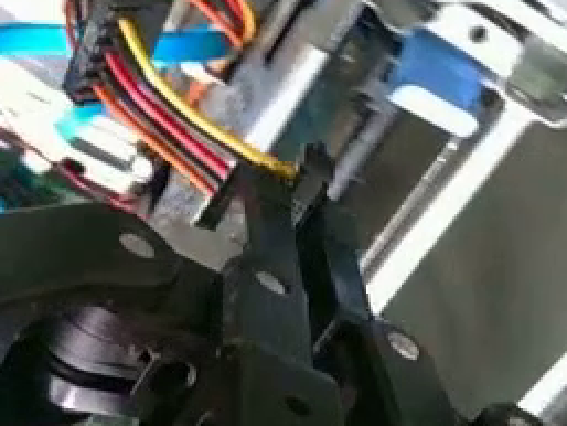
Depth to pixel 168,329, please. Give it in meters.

About 0.107 meters from the camera.

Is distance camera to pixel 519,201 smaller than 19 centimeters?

No.

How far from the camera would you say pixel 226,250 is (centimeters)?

Pixel 226,250 sits about 12.5 centimeters away.

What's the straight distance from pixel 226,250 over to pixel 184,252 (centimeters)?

About 0.8 centimeters.

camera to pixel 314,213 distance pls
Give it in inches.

Approximately 6.1 inches.

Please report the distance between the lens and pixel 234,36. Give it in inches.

Close to 8.5 inches.

